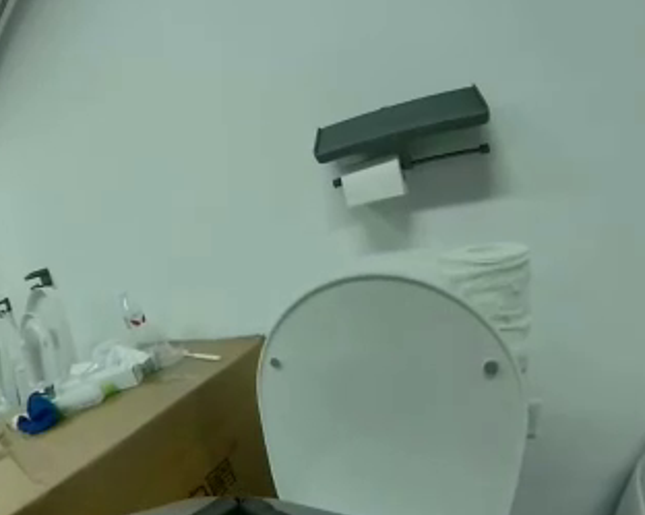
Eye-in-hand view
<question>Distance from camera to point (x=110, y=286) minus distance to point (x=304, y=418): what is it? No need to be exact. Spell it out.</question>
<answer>Sixty-two centimetres</answer>
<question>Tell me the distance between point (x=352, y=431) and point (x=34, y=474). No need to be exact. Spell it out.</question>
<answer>Fifty-one centimetres</answer>
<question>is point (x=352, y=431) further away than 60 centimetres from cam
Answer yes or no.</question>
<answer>No</answer>
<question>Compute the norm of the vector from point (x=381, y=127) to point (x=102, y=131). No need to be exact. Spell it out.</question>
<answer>Ninety centimetres</answer>
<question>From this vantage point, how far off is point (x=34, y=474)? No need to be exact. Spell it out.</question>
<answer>Twenty-seven centimetres</answer>
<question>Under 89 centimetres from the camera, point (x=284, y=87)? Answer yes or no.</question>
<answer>Yes</answer>
